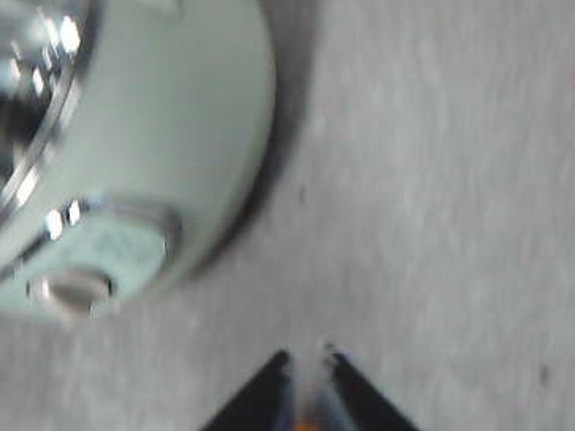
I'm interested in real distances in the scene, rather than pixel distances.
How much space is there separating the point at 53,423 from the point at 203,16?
1.003ft

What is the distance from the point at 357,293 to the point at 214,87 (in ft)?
0.422

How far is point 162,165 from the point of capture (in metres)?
0.354

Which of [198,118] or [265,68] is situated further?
[265,68]

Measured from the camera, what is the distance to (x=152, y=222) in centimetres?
35.8

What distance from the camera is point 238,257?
0.423 metres

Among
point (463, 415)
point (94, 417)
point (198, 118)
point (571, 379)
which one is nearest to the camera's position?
point (571, 379)

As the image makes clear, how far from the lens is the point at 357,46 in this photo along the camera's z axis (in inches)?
15.75

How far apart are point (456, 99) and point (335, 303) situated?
0.120 meters

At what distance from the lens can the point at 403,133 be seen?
36.6cm

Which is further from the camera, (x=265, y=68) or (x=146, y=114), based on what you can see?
(x=265, y=68)

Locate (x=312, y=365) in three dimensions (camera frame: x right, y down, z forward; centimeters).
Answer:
(1.3, 7.8, 37.0)

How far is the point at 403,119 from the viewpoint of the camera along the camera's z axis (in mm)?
368

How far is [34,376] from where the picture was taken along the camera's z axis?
531mm

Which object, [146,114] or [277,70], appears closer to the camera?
[146,114]

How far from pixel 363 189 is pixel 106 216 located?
0.427 ft

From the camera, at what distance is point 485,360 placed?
0.309 meters

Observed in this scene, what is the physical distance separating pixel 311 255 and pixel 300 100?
0.095 m

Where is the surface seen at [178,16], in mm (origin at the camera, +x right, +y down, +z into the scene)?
(-53, -97, 355)

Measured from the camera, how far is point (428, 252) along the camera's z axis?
341 mm

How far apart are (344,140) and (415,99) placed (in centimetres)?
4.7

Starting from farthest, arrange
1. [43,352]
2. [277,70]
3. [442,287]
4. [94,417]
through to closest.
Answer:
[43,352], [94,417], [277,70], [442,287]

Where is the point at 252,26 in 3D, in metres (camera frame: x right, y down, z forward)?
(-0.019, -0.106, 0.404)
